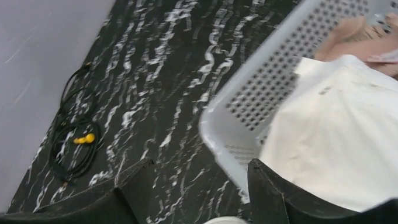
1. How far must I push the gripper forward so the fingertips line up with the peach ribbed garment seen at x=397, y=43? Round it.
18 cm
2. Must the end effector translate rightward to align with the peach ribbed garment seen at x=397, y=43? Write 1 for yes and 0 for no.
1
